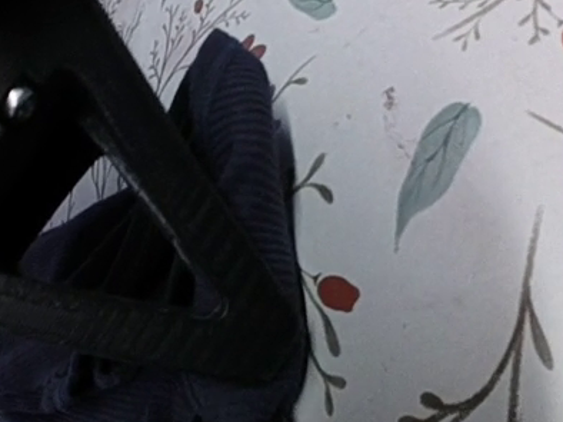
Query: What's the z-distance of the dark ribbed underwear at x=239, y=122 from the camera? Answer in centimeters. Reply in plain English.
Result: The dark ribbed underwear at x=239, y=122 is at a depth of 10.7 cm.
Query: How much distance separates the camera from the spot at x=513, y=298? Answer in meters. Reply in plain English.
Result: From where the picture was taken, the spot at x=513, y=298 is about 0.077 m away.
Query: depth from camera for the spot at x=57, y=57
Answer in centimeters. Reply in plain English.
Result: Relative to the camera, the spot at x=57, y=57 sits at a depth of 7.0 cm.
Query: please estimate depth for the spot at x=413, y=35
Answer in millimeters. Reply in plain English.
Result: The estimated depth of the spot at x=413, y=35 from the camera is 105 mm.
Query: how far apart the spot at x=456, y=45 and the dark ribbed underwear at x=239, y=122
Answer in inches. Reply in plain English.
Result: The spot at x=456, y=45 and the dark ribbed underwear at x=239, y=122 sit about 2.0 in from each other.
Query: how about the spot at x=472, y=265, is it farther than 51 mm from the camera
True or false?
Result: true
